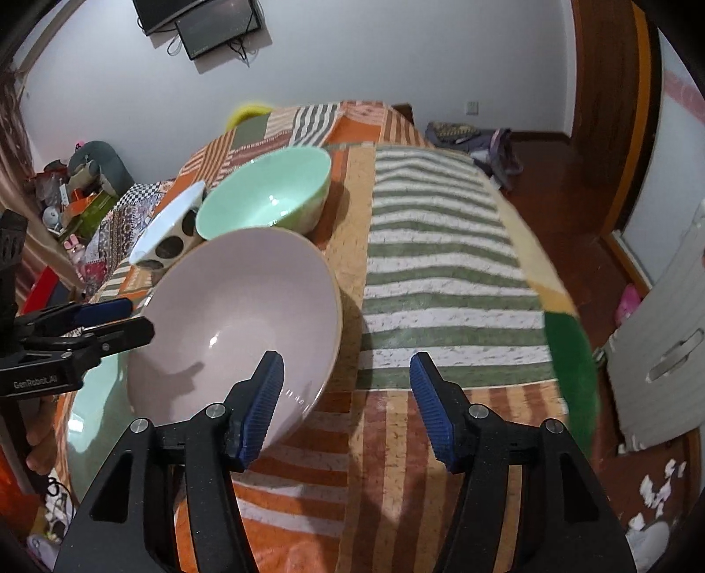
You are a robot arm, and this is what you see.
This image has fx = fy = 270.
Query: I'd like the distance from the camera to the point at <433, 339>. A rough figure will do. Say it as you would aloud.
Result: sixteen centimetres
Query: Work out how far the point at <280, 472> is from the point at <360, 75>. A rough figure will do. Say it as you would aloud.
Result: one hundred fifty-seven centimetres
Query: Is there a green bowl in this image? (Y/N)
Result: Y
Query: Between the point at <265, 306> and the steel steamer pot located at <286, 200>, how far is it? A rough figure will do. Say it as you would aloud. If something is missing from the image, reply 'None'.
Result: None
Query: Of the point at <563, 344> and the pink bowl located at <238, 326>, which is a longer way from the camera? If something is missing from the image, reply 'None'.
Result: the pink bowl located at <238, 326>
